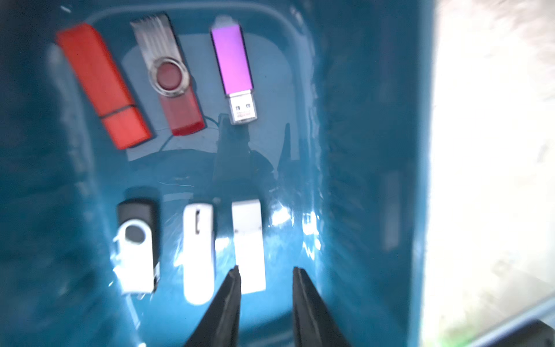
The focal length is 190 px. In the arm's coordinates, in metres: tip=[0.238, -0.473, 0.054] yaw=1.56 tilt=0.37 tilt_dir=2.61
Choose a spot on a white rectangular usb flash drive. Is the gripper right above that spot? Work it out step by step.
White rectangular usb flash drive: pixel (249, 240)
Going straight down, the gripper lands at: (262, 248)
Gap right in the image ≈ -0.008 m
Gap up in the image ≈ 0.005 m
Image right, in the arm's axes = (cos(yaw), sin(yaw)) = (cos(1.56), sin(1.56)) = (0.011, 1.000)
Image up, in the arm's axes = (-sin(yaw), cos(yaw)) = (-1.000, 0.011)
Move = gap right × image right + gap up × image up = -0.008 × (0.011, 1.000) + 0.005 × (-1.000, 0.011) = (-0.005, -0.008) m
Goal = tip + move = (0.238, -0.473) + (-0.005, -0.008) = (0.233, -0.481) m
Distance to move = √((-0.005)² + (-0.008)²) = 0.009 m
Lined up (within 0.02 m)? 0.009 < 0.02, so yes
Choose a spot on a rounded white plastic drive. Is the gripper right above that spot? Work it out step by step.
Rounded white plastic drive: pixel (198, 252)
Going straight down, the gripper lands at: (262, 248)
Gap right in the image ≈ -0.038 m
Gap up in the image ≈ 0.002 m
Image right, in the arm's axes = (cos(yaw), sin(yaw)) = (cos(1.56), sin(1.56)) = (0.011, 1.000)
Image up, in the arm's axes = (-sin(yaw), cos(yaw)) = (-1.000, 0.011)
Move = gap right × image right + gap up × image up = -0.038 × (0.011, 1.000) + 0.002 × (-1.000, 0.011) = (-0.002, -0.038) m
Goal = tip + move = (0.238, -0.473) + (-0.002, -0.038) = (0.236, -0.511) m
Distance to move = √((-0.002)² + (-0.038)²) = 0.038 m
Lined up (within 0.02 m)? 0.038 ≥ 0.02, so no
